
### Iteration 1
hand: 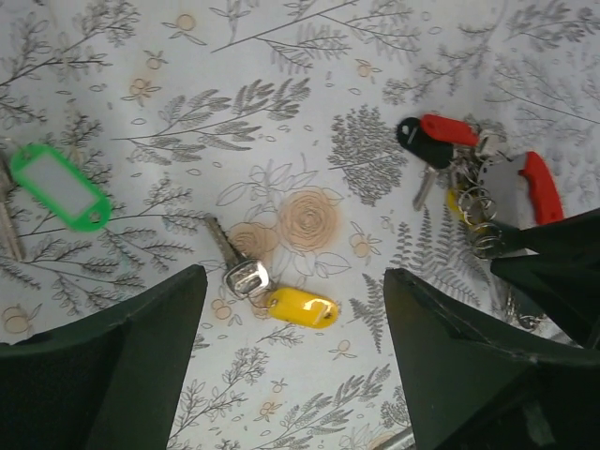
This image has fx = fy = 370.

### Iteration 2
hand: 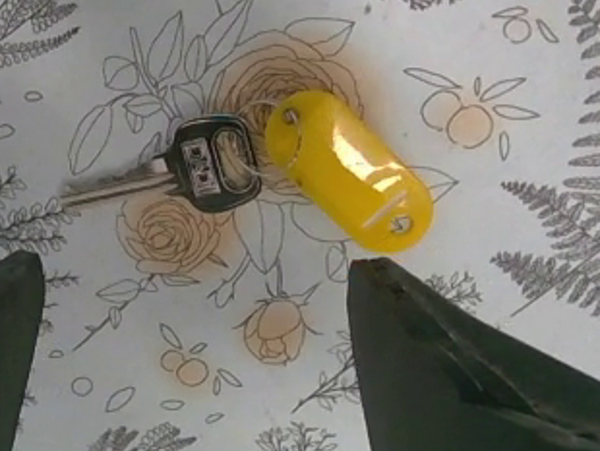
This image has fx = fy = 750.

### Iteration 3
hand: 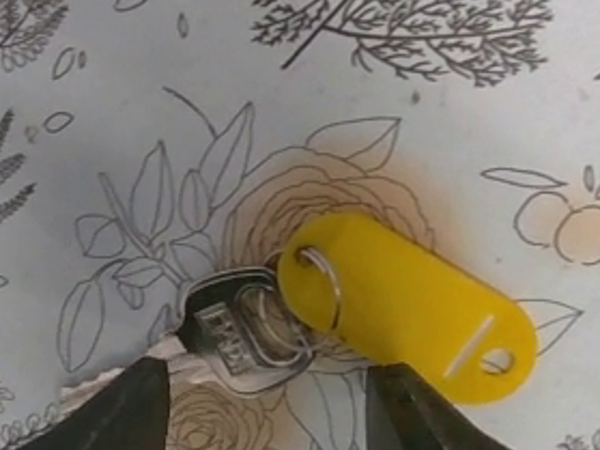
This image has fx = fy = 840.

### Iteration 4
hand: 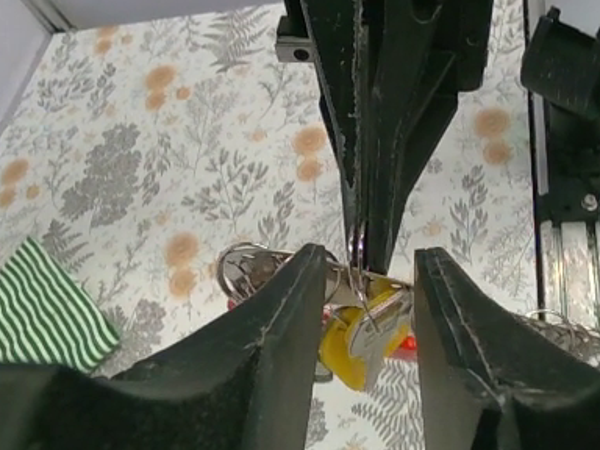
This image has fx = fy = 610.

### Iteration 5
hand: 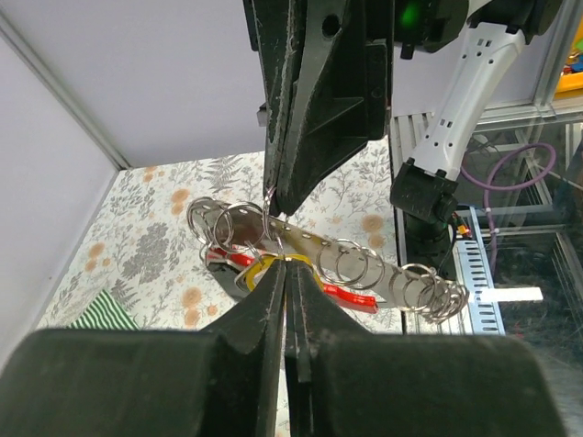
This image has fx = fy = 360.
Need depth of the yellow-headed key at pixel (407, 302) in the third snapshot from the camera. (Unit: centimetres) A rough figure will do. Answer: 14cm
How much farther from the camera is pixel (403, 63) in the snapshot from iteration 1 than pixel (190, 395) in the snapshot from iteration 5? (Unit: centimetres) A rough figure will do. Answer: 21cm
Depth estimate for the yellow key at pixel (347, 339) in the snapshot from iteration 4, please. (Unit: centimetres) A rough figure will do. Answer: 19cm
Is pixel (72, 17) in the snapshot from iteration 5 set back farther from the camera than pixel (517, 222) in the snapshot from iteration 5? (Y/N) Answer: Y
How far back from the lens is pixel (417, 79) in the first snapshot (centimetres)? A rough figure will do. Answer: 24cm
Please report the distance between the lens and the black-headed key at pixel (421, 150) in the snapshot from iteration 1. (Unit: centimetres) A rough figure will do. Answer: 25cm
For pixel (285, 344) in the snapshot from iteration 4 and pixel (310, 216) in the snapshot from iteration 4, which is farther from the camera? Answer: Pixel (310, 216) in the snapshot from iteration 4
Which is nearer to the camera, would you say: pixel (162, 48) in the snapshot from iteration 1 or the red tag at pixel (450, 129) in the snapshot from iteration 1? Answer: Pixel (162, 48) in the snapshot from iteration 1
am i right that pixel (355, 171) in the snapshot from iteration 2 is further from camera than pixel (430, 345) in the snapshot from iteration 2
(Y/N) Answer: Y
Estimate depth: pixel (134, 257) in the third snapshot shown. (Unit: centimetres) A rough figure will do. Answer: 15cm
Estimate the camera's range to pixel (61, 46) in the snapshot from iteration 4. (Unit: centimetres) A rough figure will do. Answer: 95cm
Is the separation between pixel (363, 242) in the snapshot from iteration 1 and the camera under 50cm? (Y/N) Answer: Y
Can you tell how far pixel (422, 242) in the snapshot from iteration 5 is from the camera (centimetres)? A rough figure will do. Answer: 58cm
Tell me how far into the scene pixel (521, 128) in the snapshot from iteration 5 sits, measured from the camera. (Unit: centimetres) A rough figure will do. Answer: 71cm
